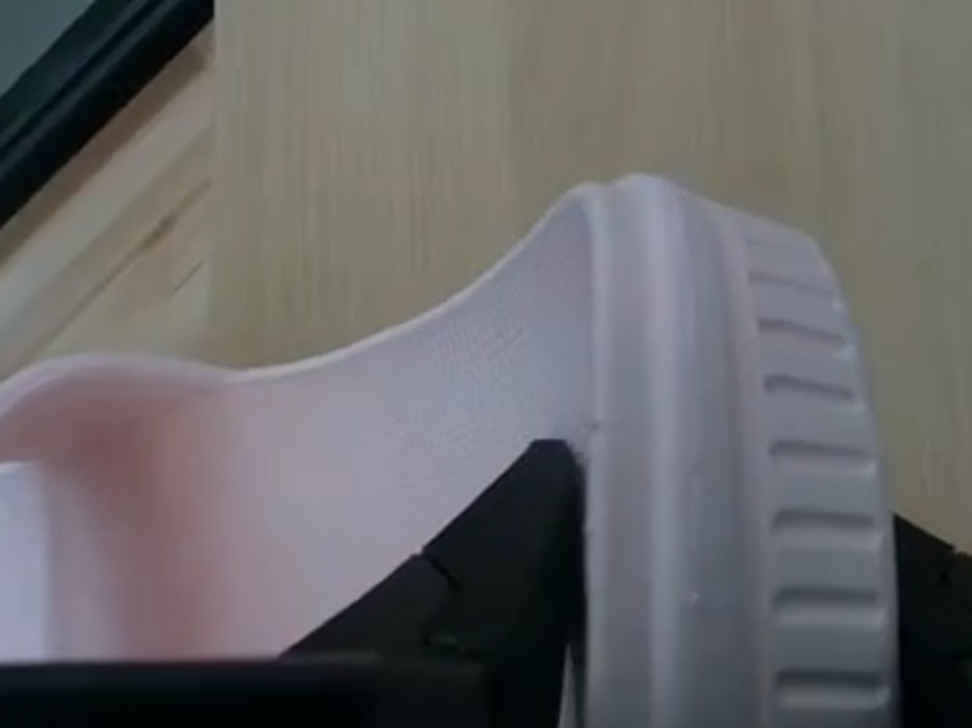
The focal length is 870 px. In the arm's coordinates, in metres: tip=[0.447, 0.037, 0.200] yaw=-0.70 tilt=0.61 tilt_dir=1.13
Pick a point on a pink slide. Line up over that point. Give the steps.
Pink slide: at (603, 520)
Spot straight below the gripper: (661, 493)
Offset right in the image ≈ -0.003 m
Offset up in the image ≈ -0.005 m
Image right, in the arm's axes = (cos(yaw), sin(yaw)) = (cos(-0.70), sin(-0.70)) = (0.765, -0.644)
Image up, in the arm's axes = (-sin(yaw), cos(yaw)) = (0.644, 0.765)
Move = offset right * image right + offset up * image up = -0.003 * (0.765, -0.644) + (-0.005) * (0.644, 0.765) = (-0.006, -0.002) m
New position = tip + move = (0.447, 0.037) + (-0.006, -0.002) = (0.441, 0.035) m
Length of the move = sqrt((-0.006)^2 + (-0.002)^2) = 0.006 m
Lined up before moving (within 0.02 m)? 0.006 < 0.02, so yes
